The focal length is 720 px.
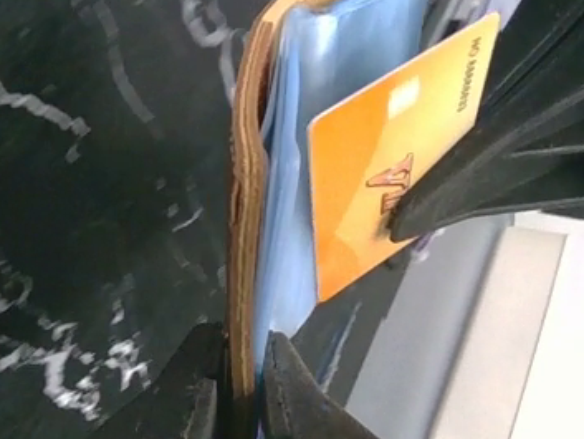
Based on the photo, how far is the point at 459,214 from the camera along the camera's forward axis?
218 mm

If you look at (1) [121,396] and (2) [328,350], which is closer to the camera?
(1) [121,396]

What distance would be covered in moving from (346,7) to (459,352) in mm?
689

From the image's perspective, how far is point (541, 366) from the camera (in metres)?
0.81

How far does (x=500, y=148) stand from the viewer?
0.665 ft

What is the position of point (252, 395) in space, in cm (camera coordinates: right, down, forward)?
(-0.7, 2.8, 11.5)

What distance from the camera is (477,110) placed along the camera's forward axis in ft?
0.66

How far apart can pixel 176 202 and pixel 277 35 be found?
0.14m

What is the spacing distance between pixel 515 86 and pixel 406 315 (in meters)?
0.40

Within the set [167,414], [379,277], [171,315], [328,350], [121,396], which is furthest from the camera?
[379,277]

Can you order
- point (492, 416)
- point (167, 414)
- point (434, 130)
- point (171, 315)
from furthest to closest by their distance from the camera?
point (492, 416) → point (171, 315) → point (434, 130) → point (167, 414)

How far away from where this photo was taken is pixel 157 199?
9.92 inches

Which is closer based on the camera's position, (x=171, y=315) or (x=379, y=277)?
(x=171, y=315)

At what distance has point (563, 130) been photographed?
0.21 m

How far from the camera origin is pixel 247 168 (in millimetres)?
117

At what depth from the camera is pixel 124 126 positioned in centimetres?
22.9

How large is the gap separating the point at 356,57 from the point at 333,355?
11.59 inches

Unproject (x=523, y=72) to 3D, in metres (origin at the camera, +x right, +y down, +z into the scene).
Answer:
(0.062, -0.040, 0.199)

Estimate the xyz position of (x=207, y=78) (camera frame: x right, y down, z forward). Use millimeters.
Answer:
(-32, -52, 269)

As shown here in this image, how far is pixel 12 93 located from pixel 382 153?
0.10 meters

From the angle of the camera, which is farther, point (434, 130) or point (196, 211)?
point (196, 211)

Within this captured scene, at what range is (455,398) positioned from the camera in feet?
2.52

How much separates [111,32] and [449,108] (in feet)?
0.34
